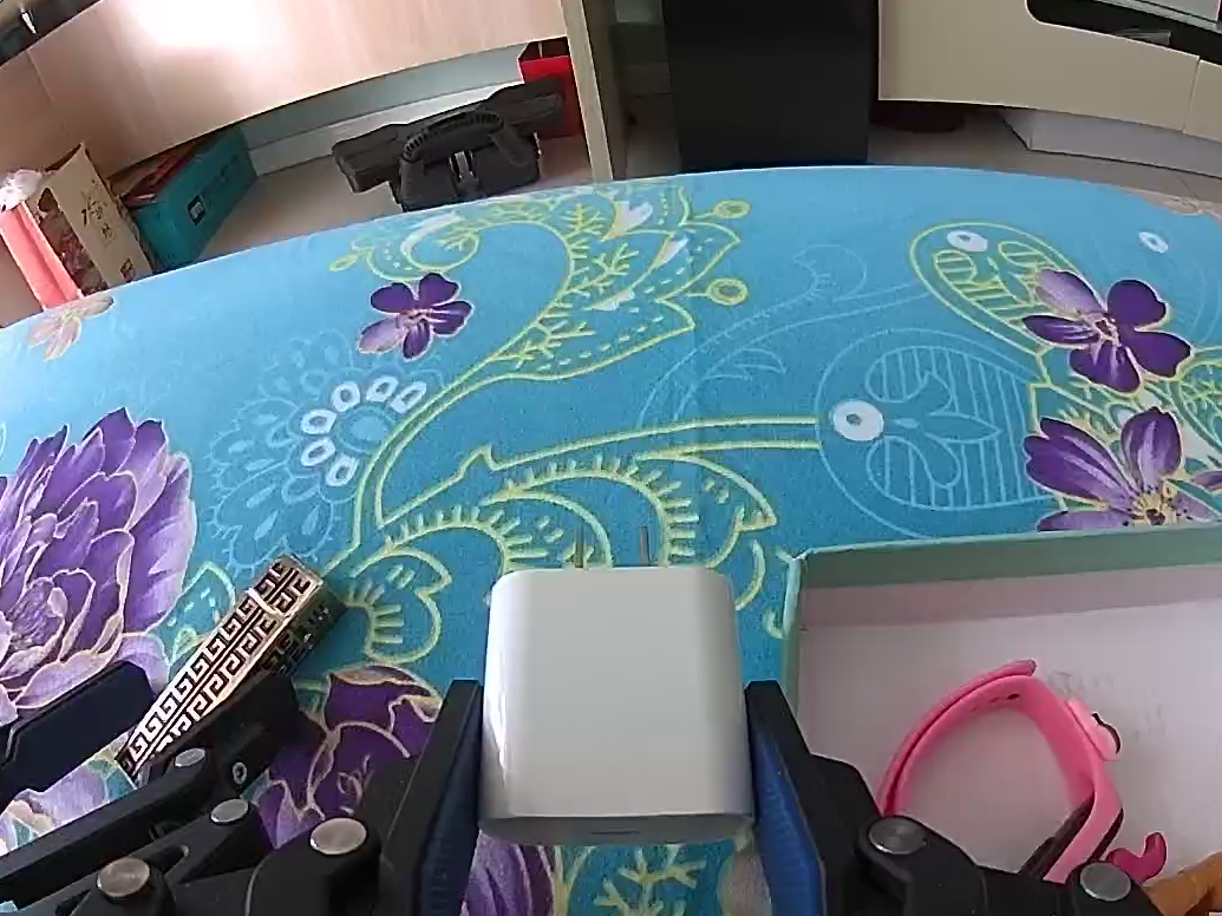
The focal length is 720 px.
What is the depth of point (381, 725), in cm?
17.1
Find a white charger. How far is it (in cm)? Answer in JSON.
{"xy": [613, 671], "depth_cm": 10.8}
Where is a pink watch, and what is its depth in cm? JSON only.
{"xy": [1072, 728], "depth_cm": 12.5}
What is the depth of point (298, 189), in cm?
134.9
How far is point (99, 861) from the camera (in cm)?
9.5
